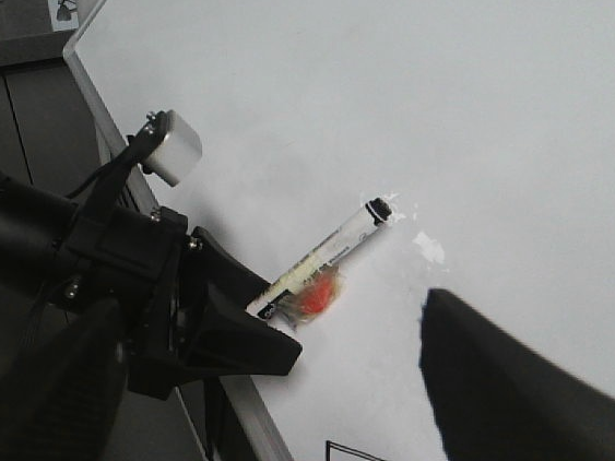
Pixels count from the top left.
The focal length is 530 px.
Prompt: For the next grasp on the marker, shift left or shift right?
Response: right

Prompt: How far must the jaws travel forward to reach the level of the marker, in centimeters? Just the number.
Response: 20.4

